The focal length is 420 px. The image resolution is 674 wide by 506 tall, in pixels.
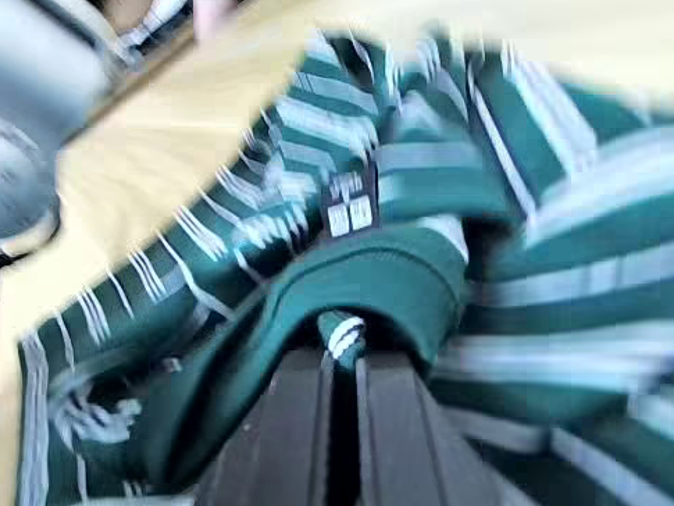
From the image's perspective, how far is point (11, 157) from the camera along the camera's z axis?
0.175 meters

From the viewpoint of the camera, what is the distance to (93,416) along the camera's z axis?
0.132 meters

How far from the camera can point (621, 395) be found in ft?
0.249

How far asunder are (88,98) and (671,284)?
20.9 cm

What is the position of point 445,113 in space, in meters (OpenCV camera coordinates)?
(0.038, -0.048, 0.156)

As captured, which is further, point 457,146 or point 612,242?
point 457,146

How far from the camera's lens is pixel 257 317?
111 mm

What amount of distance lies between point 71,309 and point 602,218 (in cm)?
21.4

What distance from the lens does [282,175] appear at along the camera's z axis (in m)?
0.186

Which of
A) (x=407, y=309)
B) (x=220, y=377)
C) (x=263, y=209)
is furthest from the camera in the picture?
(x=263, y=209)

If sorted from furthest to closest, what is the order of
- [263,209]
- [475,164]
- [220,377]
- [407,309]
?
[263,209] > [475,164] > [220,377] > [407,309]

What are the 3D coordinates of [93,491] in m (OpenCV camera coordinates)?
(-0.066, 0.065, 0.109)

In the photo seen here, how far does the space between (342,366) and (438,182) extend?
0.075 meters

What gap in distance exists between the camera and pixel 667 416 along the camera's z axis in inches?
2.75

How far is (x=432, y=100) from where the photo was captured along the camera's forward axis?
16.5cm

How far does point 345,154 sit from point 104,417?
0.406 feet

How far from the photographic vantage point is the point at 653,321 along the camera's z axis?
3.23 inches

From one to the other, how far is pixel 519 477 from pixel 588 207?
0.222 feet

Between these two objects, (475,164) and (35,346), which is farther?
(35,346)

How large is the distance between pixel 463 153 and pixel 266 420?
0.351 ft

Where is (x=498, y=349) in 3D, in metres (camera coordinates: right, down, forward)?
(0.037, 0.022, 0.094)

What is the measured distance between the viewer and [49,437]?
0.136 m

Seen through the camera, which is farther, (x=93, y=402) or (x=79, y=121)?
(x=79, y=121)
